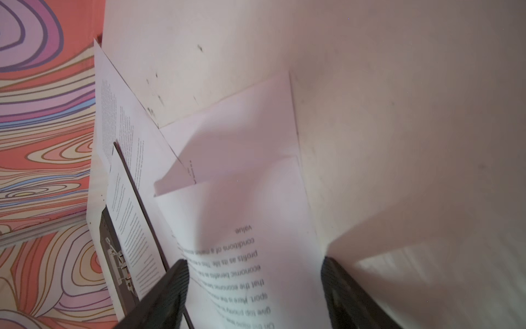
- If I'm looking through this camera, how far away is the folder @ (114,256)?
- 39.4 cm.
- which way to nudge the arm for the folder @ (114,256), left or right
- Left.
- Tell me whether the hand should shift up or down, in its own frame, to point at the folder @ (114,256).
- Down.
